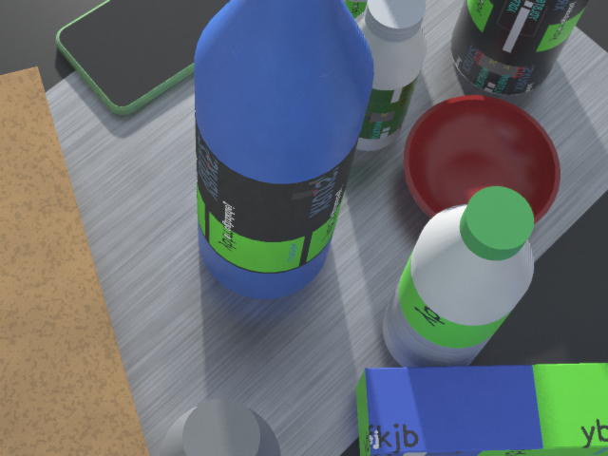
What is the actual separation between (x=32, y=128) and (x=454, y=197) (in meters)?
0.245

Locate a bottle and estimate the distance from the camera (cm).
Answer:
(461, 280), 49.4 cm

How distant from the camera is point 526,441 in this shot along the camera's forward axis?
1.816 ft

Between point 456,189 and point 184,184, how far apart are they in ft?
0.526

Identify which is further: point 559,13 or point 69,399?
point 559,13

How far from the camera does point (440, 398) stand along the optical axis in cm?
55.9

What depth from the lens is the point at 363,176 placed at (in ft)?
2.133

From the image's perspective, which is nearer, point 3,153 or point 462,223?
point 462,223

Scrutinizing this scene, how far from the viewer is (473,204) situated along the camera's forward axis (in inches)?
18.64

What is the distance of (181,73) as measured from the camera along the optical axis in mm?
660

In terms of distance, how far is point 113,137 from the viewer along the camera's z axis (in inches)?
25.48

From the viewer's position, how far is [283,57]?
0.415 metres

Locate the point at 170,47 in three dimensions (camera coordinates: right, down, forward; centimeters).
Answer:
(-8.1, -11.0, 66.5)

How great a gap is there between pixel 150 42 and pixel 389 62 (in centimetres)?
16.9

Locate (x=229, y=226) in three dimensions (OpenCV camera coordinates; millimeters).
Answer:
(-37, -1, 535)

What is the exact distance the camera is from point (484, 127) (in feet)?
2.163

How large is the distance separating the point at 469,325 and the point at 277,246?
10.2 cm

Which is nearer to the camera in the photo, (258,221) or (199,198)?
(258,221)
